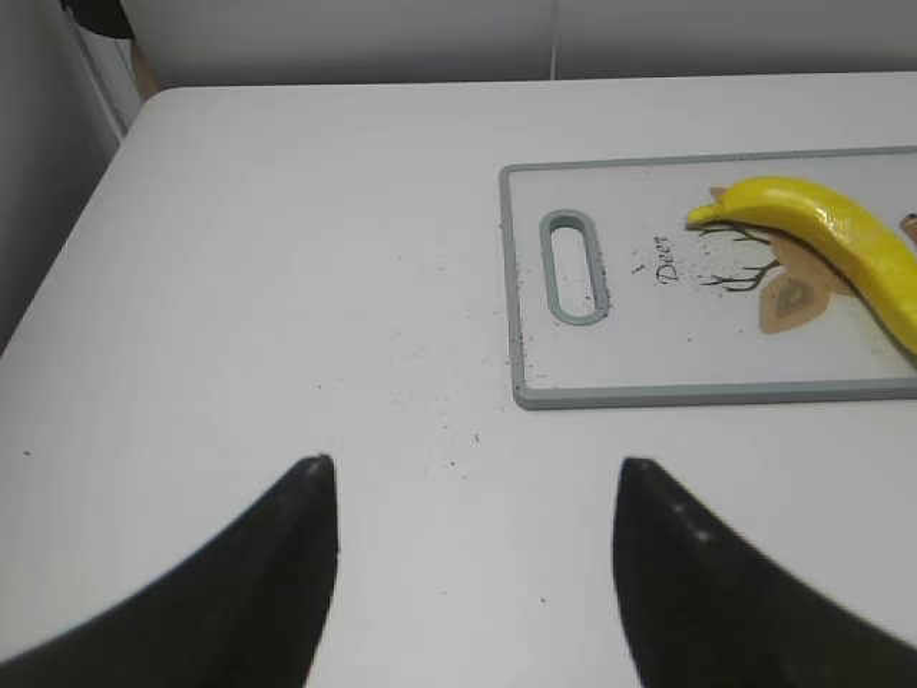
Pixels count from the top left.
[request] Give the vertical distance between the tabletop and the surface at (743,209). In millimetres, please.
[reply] 23 mm
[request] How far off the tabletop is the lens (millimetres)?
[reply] 367 mm
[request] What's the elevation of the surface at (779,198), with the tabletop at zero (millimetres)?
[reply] 34 mm
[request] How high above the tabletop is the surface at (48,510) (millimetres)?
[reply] 0 mm
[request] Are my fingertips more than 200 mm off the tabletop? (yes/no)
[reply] yes
